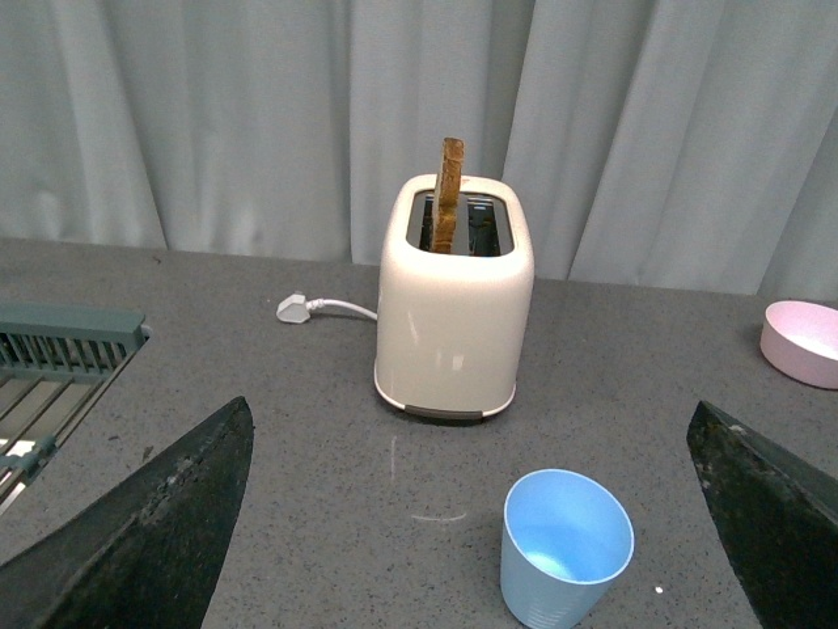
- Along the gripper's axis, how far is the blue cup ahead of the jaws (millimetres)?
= 157
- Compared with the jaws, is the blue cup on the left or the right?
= right
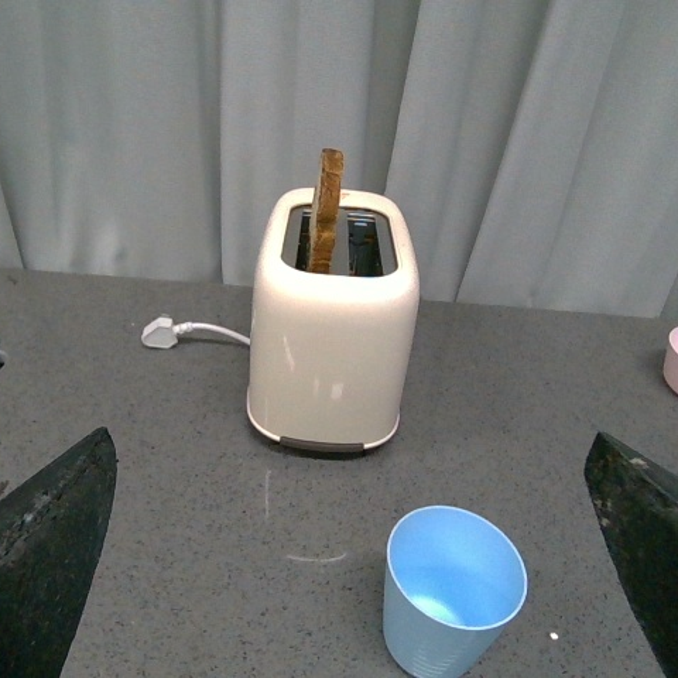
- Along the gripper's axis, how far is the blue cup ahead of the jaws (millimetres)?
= 156
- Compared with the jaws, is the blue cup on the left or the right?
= right
